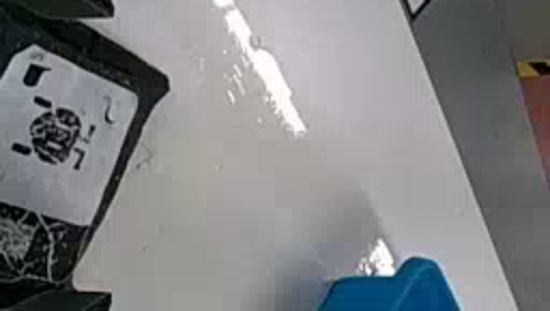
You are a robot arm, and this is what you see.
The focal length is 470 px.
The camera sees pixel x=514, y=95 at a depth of 93in.
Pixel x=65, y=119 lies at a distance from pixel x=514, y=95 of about 101in.
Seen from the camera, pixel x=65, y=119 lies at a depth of 8in.
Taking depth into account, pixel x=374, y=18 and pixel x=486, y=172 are 82in apart.
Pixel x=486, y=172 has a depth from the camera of 87in.
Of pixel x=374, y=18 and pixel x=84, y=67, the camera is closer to pixel x=84, y=67.
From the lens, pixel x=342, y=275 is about 15in away.
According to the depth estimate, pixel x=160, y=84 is 10in from the camera.
